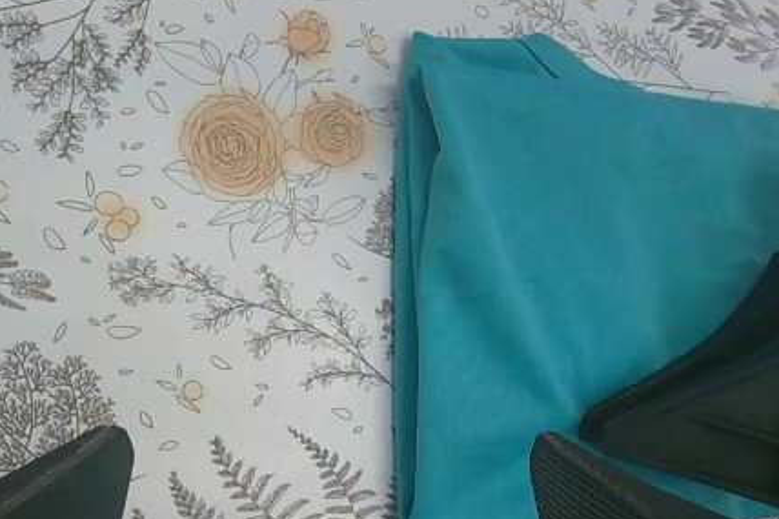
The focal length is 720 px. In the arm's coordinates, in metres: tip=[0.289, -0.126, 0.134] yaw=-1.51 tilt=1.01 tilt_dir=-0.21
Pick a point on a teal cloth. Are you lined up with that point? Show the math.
Teal cloth: at (586, 219)
Spot straight below the gripper: (203, 434)
Offset right in the image ≈ 0.147 m
Offset up in the image ≈ 0.086 m
Image right, in the arm's axes = (cos(yaw), sin(yaw)) = (cos(-1.51), sin(-1.51)) = (0.061, -0.998)
Image up, in the arm's axes = (-sin(yaw), cos(yaw)) = (0.998, 0.061)
Move = offset right × image right + offset up × image up = 0.147 × (0.061, -0.998) + 0.086 × (0.998, 0.061) = (0.095, -0.141) m
New position = tip + move = (0.289, -0.126) + (0.095, -0.141) = (0.384, -0.267) m
Length of the move = √(0.095² + (-0.141)²) = 0.170 m
Lined up (within 0.02 m)? 0.170 ≥ 0.02, so no
